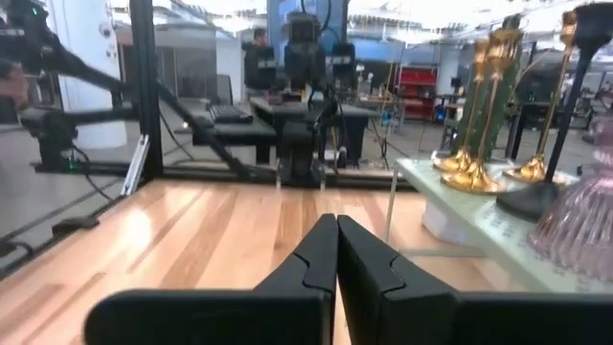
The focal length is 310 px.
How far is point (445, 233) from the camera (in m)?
0.534
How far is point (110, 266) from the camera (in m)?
0.410
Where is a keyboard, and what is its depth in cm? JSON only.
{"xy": [228, 114], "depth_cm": 127.0}
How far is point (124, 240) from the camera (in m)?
0.476
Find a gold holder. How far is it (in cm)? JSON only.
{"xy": [529, 173], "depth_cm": 37.6}
